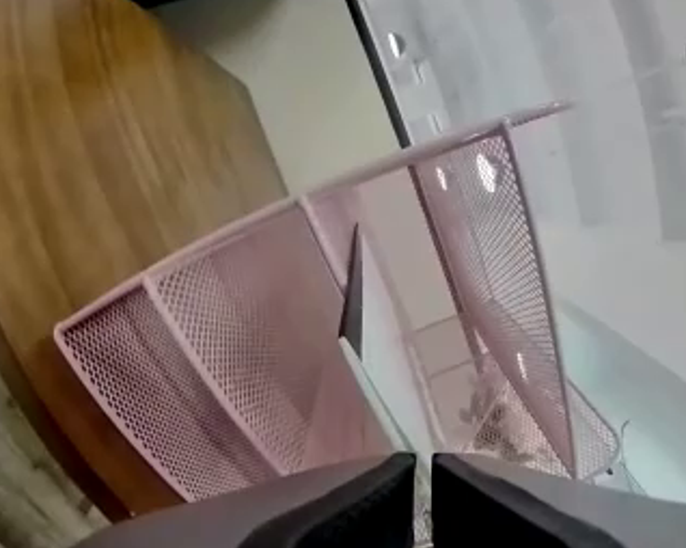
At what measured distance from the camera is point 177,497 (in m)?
0.180

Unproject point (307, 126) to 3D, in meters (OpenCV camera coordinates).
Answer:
(-0.082, -0.306, 0.666)

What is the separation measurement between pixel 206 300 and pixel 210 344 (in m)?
0.022

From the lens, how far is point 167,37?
0.386 meters

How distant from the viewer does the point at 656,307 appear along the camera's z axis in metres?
1.724

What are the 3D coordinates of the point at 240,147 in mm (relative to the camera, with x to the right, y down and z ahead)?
(-169, -202, 522)

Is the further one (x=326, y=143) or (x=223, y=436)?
(x=326, y=143)

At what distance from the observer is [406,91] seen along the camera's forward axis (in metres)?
5.588

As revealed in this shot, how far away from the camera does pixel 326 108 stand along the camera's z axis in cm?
65.6

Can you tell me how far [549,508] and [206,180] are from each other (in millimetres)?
428

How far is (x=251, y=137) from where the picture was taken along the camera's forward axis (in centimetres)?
58.6

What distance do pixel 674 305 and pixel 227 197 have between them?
9.278ft

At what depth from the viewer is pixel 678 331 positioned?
1.426 m

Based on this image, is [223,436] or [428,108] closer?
[223,436]

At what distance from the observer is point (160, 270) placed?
0.135m

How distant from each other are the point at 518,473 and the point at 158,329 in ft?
0.785

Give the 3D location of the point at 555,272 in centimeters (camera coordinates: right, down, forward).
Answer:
(228.2, -3.5, 303.4)

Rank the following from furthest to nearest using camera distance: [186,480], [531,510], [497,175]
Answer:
1. [186,480]
2. [497,175]
3. [531,510]

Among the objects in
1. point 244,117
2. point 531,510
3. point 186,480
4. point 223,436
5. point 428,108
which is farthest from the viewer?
point 428,108

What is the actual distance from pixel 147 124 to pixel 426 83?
6.656m

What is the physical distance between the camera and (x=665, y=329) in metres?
1.526

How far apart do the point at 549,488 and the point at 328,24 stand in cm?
80.2

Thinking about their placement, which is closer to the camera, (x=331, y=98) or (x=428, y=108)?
(x=331, y=98)
